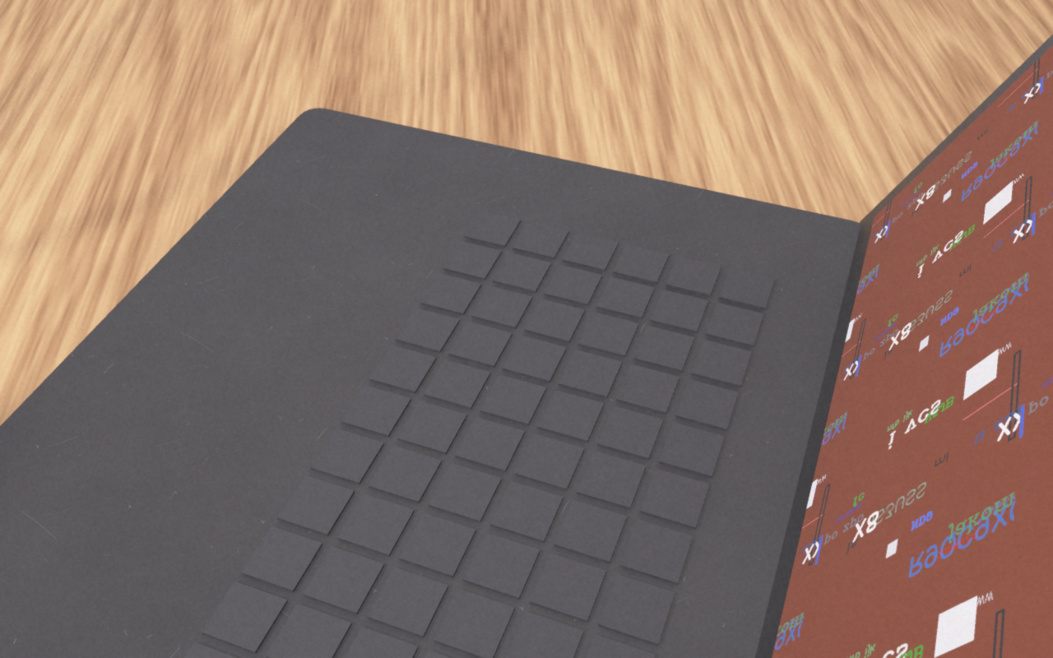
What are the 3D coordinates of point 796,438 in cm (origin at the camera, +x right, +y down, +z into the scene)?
(8.1, 3.3, 31.6)

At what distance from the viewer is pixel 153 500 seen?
0.302m

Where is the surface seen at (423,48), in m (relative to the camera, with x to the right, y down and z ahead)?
(-0.050, -0.136, 0.507)

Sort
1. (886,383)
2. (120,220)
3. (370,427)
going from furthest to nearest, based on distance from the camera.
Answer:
1. (120,220)
2. (370,427)
3. (886,383)

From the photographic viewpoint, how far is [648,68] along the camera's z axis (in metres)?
0.492

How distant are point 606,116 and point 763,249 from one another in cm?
11.8

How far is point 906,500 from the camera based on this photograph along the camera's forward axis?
239 mm

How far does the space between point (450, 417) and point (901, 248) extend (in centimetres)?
15.2

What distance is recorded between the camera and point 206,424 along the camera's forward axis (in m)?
0.322

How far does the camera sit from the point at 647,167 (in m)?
0.436

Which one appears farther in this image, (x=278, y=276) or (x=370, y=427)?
(x=278, y=276)

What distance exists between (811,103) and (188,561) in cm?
32.9

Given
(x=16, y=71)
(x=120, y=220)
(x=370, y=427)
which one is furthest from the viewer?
(x=16, y=71)

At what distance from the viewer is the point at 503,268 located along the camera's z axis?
0.371 metres

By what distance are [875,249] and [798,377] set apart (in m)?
0.057

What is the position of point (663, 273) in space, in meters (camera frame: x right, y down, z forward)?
(0.048, -0.020, 0.370)

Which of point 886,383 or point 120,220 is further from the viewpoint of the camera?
point 120,220

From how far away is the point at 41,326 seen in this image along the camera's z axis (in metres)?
0.371

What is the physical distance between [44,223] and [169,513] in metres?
0.172

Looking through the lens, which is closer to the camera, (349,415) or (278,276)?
(349,415)

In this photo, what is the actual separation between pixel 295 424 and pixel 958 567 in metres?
0.195

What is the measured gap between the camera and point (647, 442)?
1.030ft

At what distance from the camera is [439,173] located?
0.414 m
